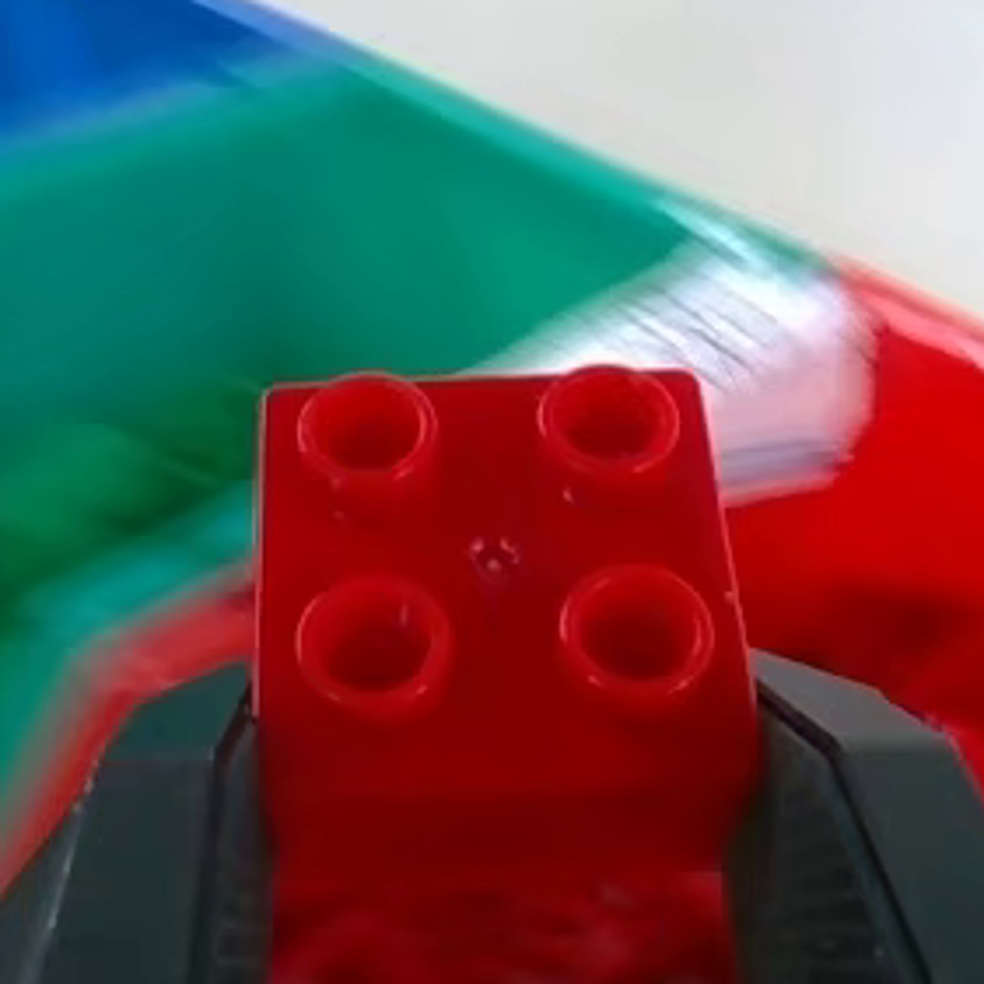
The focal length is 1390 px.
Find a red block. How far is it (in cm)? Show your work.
Location: (506, 632)
Edges: (254, 631), (740, 611)
Apparent size = √((740 - 254)² + (631 - 611)²) = 486 px
Real size ≈ 3.1 cm
Depth = focal length × real size / apparent size = 1390 × 3.1 / 486 = 8.9 cm
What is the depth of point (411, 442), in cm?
9.6
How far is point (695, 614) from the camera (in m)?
0.087
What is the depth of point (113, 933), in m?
0.065
